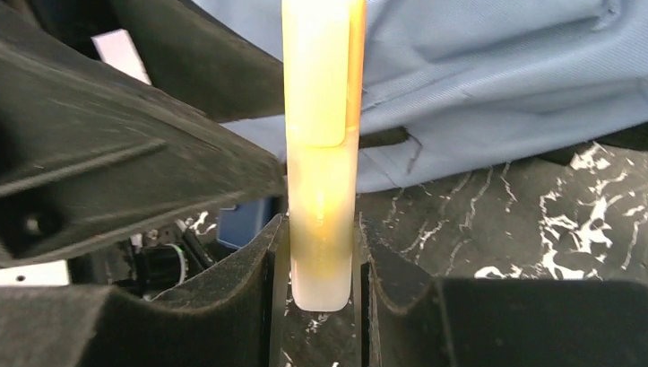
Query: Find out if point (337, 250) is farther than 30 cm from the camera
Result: no
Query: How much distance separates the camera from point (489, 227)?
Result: approx. 30.0 cm
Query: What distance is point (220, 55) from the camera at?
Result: approx. 17.6 cm
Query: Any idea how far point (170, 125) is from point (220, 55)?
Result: approx. 8.0 cm
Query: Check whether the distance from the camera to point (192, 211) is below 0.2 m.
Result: yes
